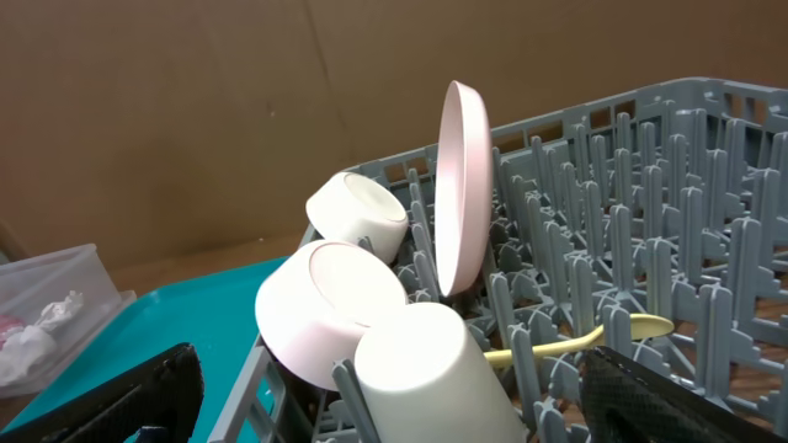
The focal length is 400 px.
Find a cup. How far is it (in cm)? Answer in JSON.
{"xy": [333, 291], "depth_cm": 27.6}
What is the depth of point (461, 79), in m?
0.551
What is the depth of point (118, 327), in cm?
54.7
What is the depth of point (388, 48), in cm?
54.3
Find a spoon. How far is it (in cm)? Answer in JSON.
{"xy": [649, 325], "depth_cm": 27.8}
